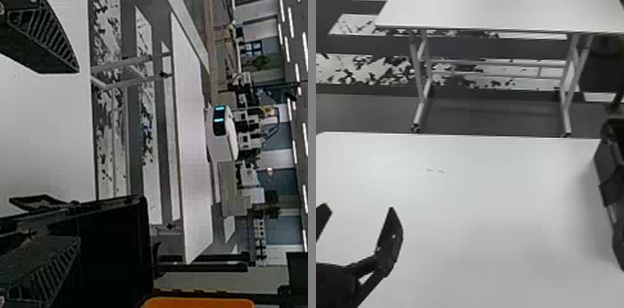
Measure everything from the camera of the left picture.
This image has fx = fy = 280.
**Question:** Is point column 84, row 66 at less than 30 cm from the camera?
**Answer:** no

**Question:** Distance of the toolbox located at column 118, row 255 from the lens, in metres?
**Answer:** 0.517 m

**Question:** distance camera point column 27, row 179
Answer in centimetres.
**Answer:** 46.1 cm

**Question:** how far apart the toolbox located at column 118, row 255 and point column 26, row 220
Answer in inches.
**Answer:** 11.0 in

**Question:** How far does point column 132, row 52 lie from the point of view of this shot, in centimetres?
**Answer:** 261.3 cm

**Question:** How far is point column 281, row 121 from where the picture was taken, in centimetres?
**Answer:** 1074.2 cm

